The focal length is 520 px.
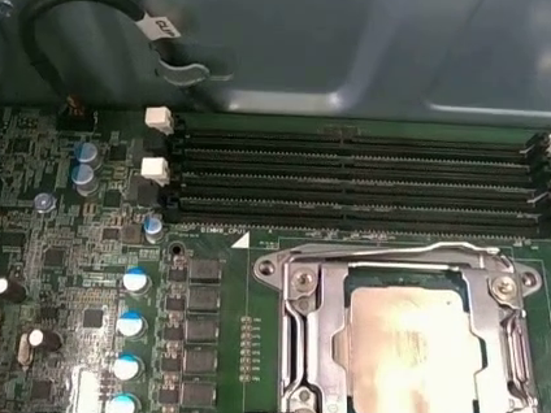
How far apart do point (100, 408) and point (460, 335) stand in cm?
12.0

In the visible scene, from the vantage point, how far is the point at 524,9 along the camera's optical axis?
0.158 meters

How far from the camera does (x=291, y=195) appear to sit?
19.1 centimetres

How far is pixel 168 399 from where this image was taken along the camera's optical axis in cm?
16.1

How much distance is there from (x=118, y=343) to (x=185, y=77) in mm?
96

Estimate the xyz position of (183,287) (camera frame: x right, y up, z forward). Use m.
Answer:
(-0.032, -0.028, 0.176)

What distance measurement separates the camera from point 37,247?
0.177 metres

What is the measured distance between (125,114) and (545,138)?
0.156 m

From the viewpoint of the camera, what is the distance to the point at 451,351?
6.65 inches

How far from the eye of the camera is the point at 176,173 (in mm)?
179

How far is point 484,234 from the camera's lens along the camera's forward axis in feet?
0.633

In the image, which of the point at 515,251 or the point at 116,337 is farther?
the point at 515,251

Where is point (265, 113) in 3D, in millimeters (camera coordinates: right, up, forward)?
(-4, 37, 208)

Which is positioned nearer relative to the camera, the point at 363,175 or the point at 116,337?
the point at 116,337

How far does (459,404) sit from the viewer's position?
163 mm

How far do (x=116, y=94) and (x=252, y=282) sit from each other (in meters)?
0.089

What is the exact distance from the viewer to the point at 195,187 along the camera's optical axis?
187 mm

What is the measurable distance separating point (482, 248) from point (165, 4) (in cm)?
13.5

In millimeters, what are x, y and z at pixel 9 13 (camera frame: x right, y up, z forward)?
(-79, 58, 151)

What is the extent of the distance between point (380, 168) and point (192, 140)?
7.1 centimetres

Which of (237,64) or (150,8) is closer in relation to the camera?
(150,8)
